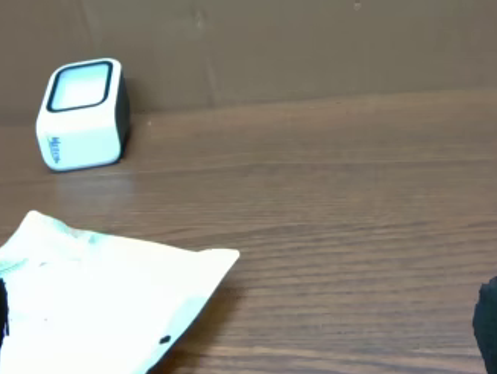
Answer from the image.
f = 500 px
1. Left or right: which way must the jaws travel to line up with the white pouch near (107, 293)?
Looks like left.
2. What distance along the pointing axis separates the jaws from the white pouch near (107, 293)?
About 0.179 metres, forward only.
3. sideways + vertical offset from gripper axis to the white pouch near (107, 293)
It's 0.093 metres left and 0.172 metres down.
